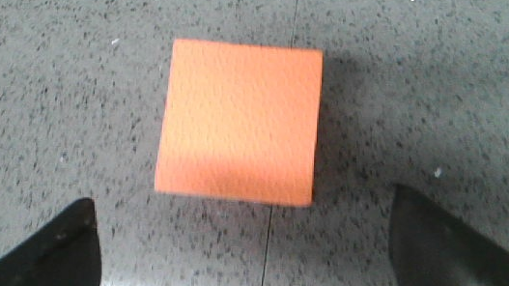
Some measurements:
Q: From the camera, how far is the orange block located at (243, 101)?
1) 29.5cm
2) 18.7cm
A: 2
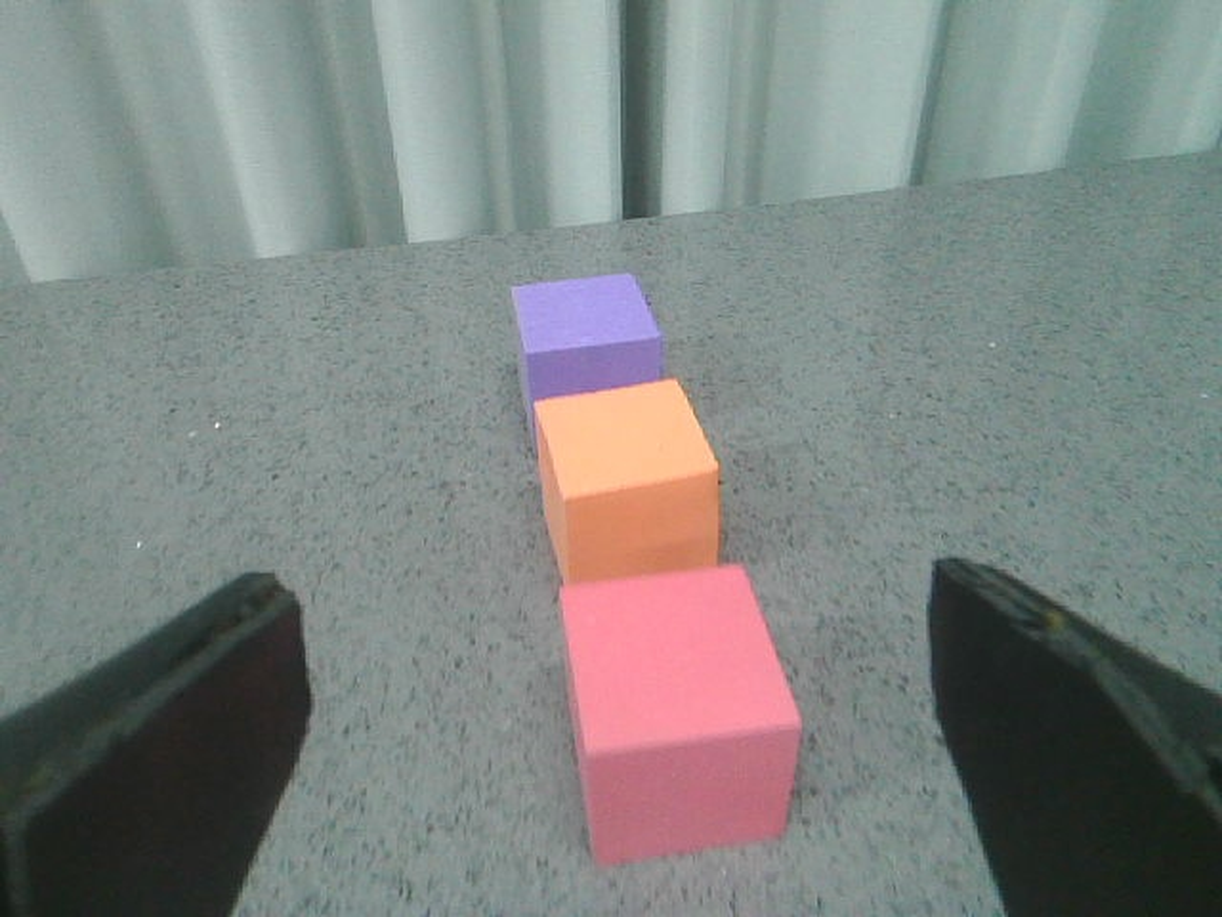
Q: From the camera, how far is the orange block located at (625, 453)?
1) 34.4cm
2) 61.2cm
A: 1
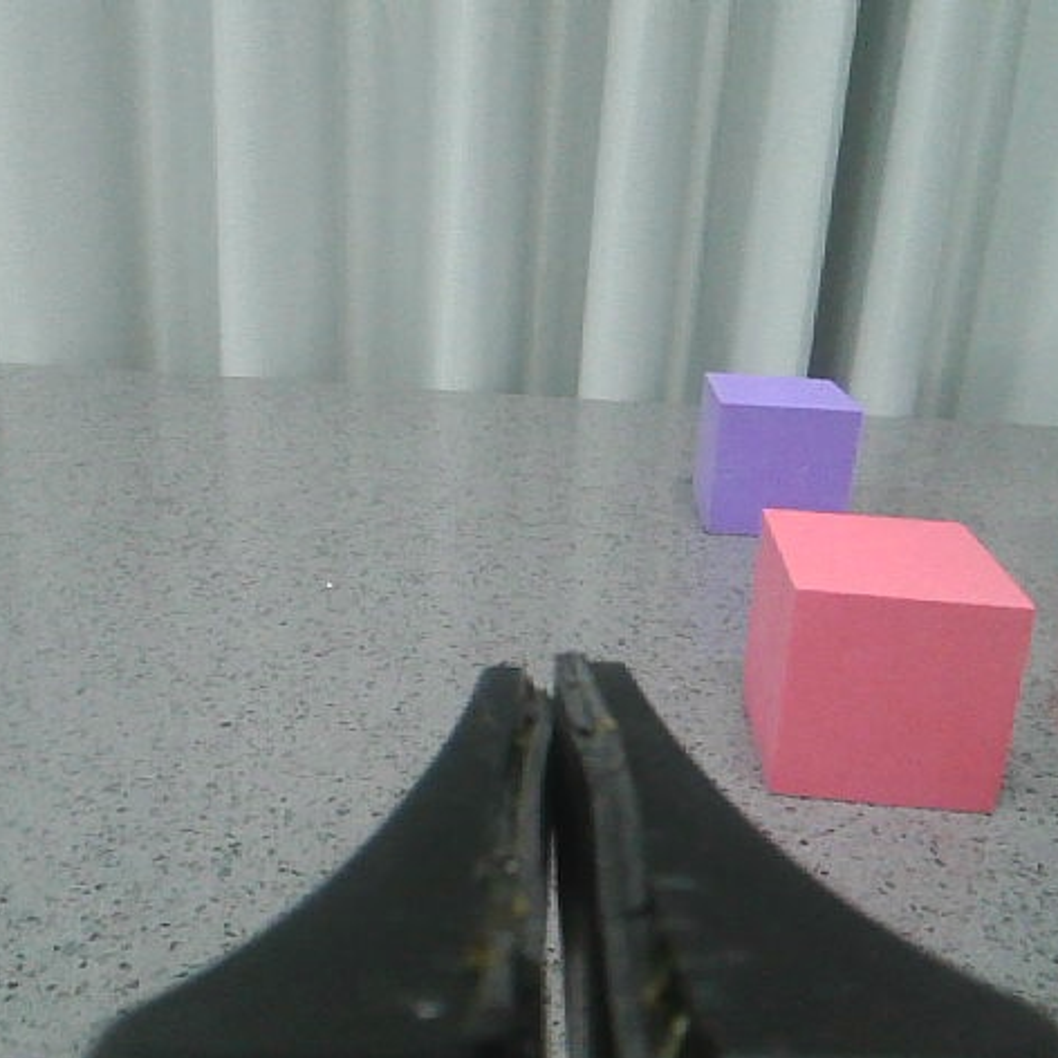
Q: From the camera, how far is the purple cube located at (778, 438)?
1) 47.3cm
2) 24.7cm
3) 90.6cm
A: 1
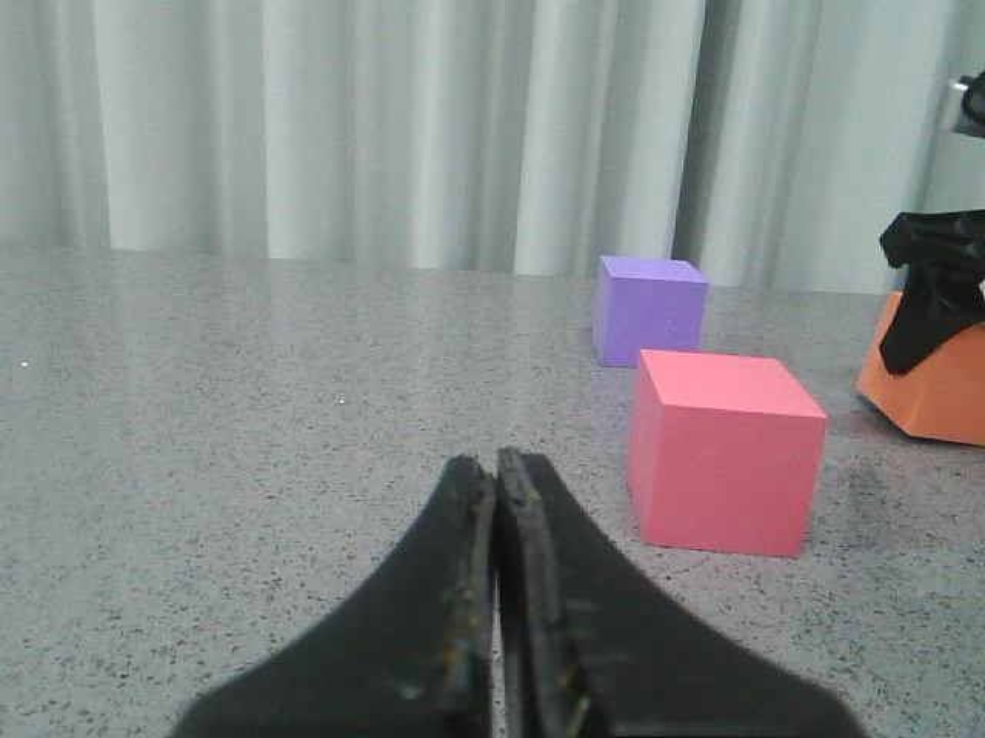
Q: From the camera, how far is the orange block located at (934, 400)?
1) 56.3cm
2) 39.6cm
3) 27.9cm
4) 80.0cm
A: 2
